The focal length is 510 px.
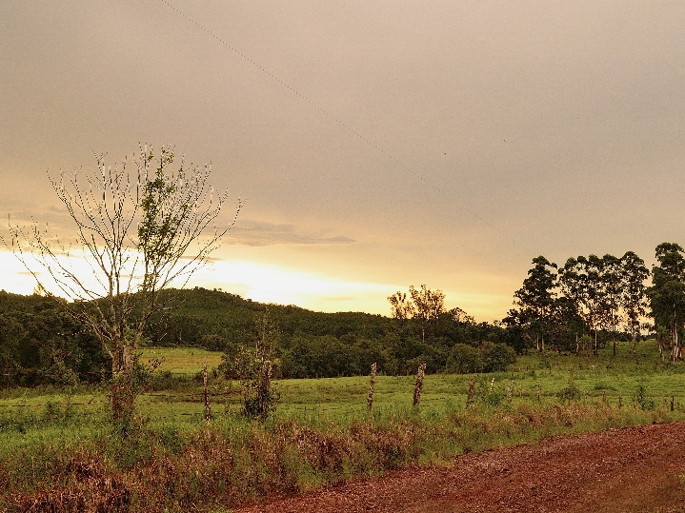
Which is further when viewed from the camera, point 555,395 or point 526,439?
point 555,395

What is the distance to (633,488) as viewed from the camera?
11671 mm

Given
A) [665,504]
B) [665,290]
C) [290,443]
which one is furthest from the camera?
[665,290]

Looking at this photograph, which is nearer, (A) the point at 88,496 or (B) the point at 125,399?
(A) the point at 88,496

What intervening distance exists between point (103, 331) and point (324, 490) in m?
7.97

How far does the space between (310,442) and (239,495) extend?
2.52 meters

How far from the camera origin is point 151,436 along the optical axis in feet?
43.5

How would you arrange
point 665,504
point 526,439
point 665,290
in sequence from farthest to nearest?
point 665,290 → point 526,439 → point 665,504

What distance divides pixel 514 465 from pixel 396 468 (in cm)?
345

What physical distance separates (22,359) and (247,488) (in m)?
69.7

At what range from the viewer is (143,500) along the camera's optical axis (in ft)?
36.7

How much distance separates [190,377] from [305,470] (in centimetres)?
5251

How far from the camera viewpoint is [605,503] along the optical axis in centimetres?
1065

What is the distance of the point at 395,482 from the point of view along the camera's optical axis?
13.1 metres

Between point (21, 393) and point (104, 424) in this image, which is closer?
point (104, 424)

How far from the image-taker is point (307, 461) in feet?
44.1

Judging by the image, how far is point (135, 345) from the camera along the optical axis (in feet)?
47.9

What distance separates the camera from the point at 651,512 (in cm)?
993

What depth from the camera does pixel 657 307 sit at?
7197 centimetres

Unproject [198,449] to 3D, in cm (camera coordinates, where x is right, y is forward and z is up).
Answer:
(-349, 1258, -473)

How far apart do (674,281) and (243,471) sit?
7491 cm

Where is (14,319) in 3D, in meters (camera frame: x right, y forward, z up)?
(-41.61, 66.91, -8.02)

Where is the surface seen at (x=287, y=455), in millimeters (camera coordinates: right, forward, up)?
(-1416, 13250, -5180)
